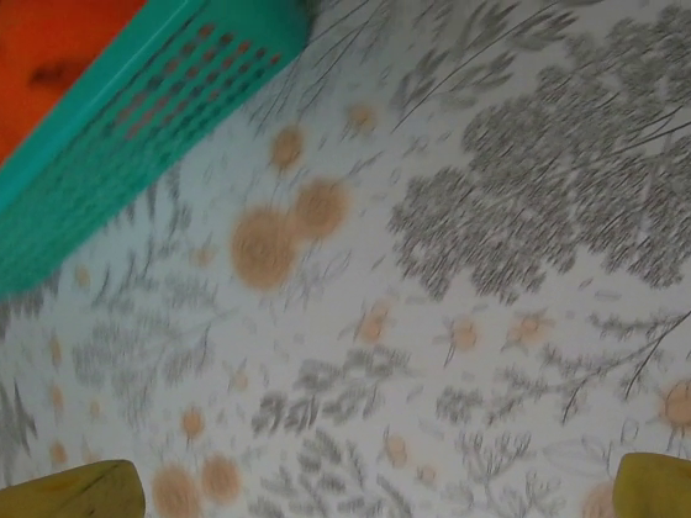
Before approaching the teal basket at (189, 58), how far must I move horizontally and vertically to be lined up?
74 millimetres left, then 77 millimetres up.

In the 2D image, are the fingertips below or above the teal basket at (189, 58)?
Below.

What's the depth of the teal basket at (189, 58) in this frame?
194 millimetres.

